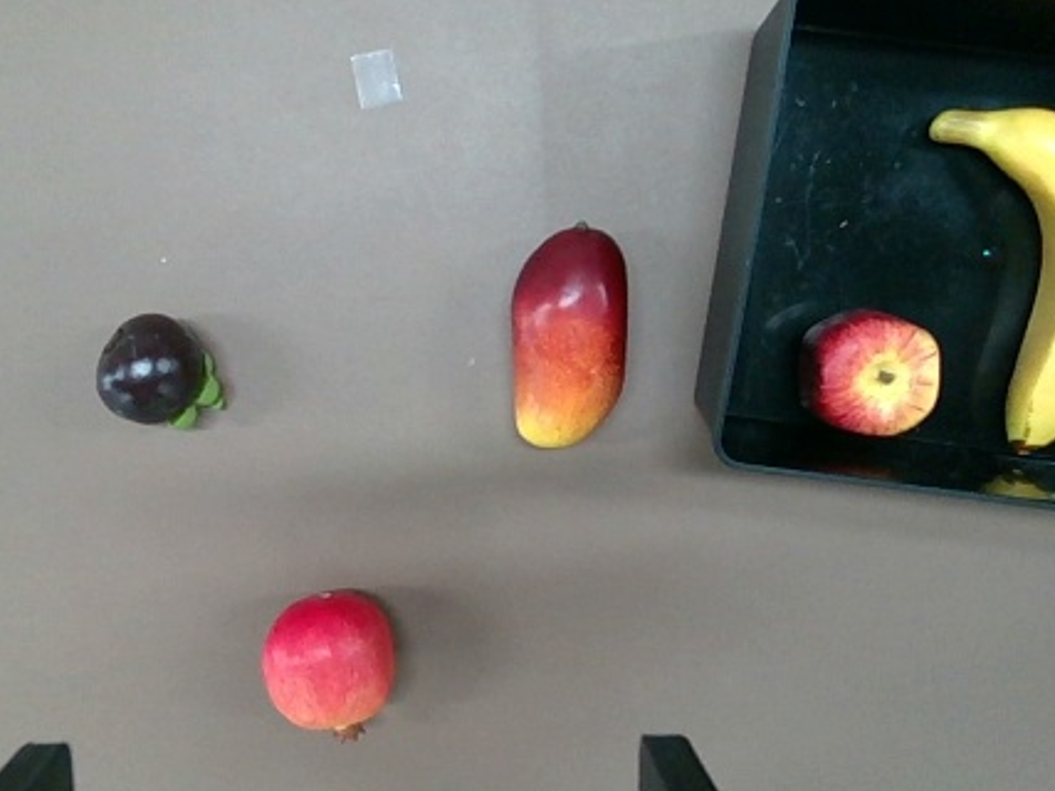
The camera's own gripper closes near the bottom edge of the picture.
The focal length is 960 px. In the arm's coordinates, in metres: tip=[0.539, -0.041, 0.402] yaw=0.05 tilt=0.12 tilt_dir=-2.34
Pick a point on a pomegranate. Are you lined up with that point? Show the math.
Pomegranate: at (329, 641)
Where the gripper would land: (464, 388)
Error right in the image ≈ -0.075 m
Error up in the image ≈ -0.133 m
Image right, in the arm's axes = (cos(yaw), sin(yaw)) = (cos(0.05), sin(0.05)) = (0.999, 0.050)
Image up, in the arm's axes = (-sin(yaw), cos(yaw)) = (-0.050, 0.999)
Move = error right * image right + error up * image up = -0.075 * (0.999, 0.050) + (-0.133) * (-0.050, 0.999) = (-0.068, -0.137) m
Goal = tip + move = (0.539, -0.041) + (-0.068, -0.137) = (0.471, -0.178) m
Length of the move = sqrt((-0.068)^2 + (-0.137)^2) = 0.153 m
Lined up (within 0.02 m)? 0.153 >= 0.02, so no
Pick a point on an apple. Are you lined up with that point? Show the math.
Apple: at (868, 362)
Where the gripper would land: (464, 388)
Error right in the image ≈ 0.209 m
Error up in the image ≈ 0.022 m
Image right, in the arm's axes = (cos(yaw), sin(yaw)) = (cos(0.05), sin(0.05)) = (0.999, 0.050)
Image up, in the arm's axes = (-sin(yaw), cos(yaw)) = (-0.050, 0.999)
Move = error right * image right + error up * image up = 0.209 * (0.999, 0.050) + 0.022 * (-0.050, 0.999) = (0.208, 0.032) m
Goal = tip + move = (0.539, -0.041) + (0.208, 0.032) = (0.747, -0.009) m
Length of the move = sqrt(0.208^2 + 0.032^2) = 0.210 m
Lined up (within 0.02 m)? 0.210 >= 0.02, so no
